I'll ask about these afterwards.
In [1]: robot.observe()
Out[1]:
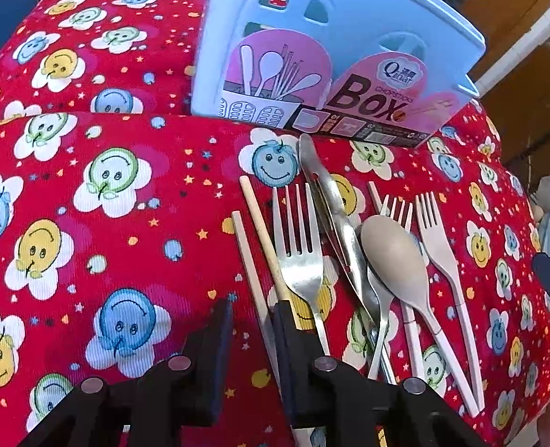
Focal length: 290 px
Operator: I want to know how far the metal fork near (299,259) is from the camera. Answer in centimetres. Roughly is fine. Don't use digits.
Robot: fourteen centimetres
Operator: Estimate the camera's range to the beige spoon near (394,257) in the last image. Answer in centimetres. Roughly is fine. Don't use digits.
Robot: fourteen centimetres
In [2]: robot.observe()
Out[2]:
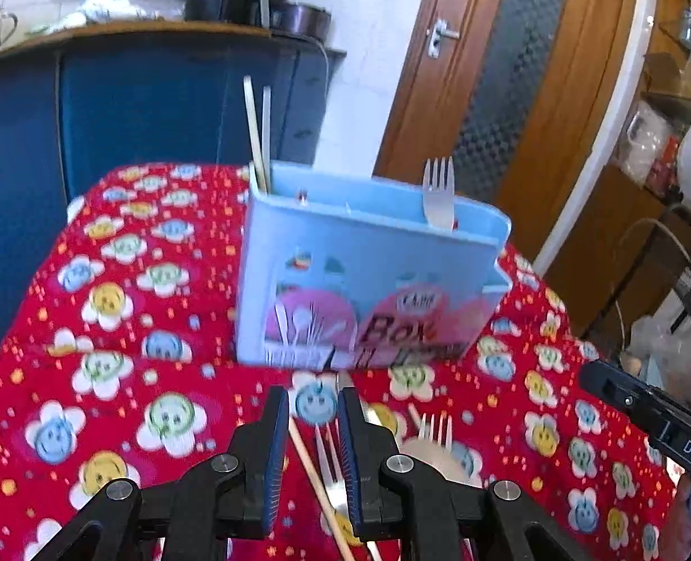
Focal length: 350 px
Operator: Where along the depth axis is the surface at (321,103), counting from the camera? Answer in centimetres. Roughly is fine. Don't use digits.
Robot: one hundred thirty-eight centimetres
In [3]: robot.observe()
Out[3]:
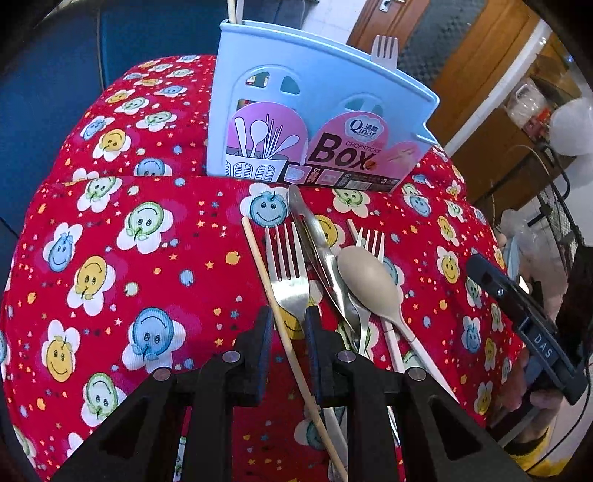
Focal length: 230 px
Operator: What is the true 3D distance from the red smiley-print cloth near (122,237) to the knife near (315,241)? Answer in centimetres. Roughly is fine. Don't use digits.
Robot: thirteen centimetres
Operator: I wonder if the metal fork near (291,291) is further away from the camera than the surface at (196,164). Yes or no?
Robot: no
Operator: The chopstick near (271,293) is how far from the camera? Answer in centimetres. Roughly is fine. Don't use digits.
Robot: thirteen centimetres
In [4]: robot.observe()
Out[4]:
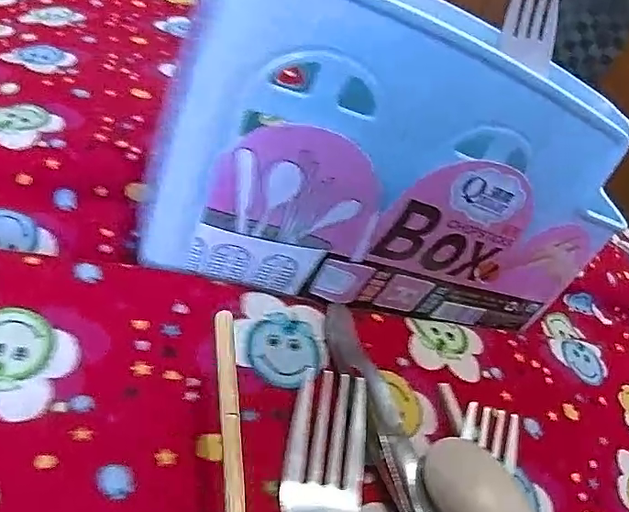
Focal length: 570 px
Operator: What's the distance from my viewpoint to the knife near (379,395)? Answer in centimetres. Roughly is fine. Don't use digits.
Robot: eighteen centimetres
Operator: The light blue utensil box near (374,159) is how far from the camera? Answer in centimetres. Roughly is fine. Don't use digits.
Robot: seventeen centimetres
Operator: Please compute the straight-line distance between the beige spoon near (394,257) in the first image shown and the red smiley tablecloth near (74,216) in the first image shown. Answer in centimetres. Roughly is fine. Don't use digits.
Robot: sixteen centimetres
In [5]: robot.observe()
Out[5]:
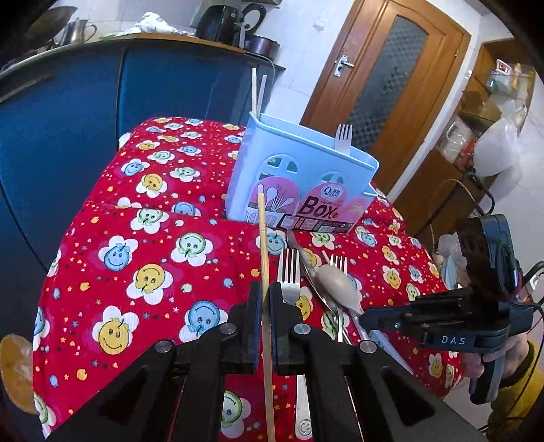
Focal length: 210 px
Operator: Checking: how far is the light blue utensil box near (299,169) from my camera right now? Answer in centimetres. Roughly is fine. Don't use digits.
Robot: twenty centimetres
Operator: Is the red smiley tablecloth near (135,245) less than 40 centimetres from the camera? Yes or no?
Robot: yes
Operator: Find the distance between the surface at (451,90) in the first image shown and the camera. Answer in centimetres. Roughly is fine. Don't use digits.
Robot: fifteen centimetres
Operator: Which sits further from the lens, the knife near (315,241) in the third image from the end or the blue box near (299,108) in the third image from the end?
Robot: the knife
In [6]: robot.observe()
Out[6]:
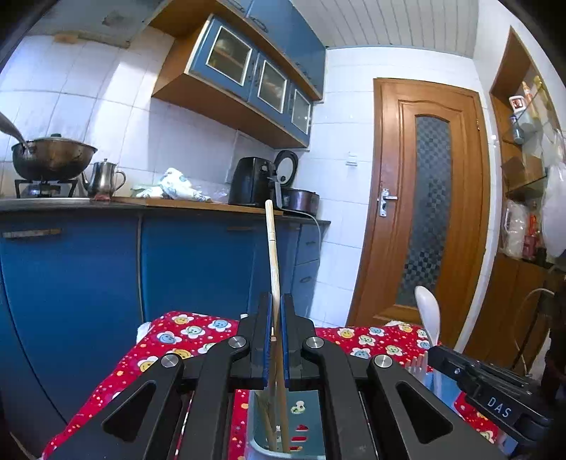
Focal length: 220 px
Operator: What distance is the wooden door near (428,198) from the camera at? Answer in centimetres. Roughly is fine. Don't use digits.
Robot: one hundred twelve centimetres
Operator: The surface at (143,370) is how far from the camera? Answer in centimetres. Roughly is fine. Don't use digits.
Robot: twenty centimetres
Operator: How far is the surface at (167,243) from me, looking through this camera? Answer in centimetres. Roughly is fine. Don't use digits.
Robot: fifty-two centimetres
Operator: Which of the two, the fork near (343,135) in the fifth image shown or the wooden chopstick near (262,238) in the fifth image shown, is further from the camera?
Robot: the fork
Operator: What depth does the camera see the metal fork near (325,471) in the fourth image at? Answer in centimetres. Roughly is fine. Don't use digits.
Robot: sixteen centimetres
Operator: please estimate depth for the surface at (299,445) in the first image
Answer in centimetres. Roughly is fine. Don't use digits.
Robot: eleven centimetres
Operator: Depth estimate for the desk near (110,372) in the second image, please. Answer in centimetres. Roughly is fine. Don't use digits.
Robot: seventeen centimetres
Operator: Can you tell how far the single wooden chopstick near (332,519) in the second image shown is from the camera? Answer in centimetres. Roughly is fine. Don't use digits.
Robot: fifteen centimetres
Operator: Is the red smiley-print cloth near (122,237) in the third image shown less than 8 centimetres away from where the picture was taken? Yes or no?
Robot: no
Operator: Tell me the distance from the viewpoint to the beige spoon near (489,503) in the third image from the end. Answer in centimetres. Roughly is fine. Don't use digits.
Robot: fifteen centimetres
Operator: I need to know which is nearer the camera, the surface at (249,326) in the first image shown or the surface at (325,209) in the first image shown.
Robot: the surface at (249,326) in the first image shown
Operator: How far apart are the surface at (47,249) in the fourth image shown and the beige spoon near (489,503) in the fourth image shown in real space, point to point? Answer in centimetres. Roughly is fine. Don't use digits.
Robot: eighteen centimetres
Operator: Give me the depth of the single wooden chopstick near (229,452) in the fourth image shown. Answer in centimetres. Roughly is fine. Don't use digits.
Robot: thirteen centimetres
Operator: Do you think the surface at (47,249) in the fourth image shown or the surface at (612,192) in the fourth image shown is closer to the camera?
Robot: the surface at (47,249) in the fourth image shown
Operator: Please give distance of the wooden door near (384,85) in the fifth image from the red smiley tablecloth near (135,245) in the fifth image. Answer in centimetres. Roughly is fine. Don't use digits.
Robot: one hundred fifty-nine centimetres
